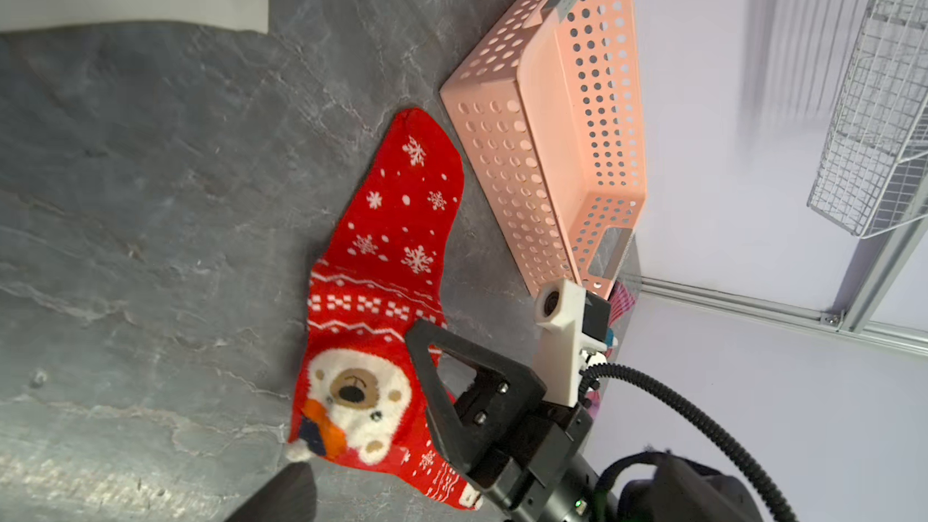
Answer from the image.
Question: Work out how far the gripper fingertips are from the matching red sock. Measure in m.
Answer: 0.147m.

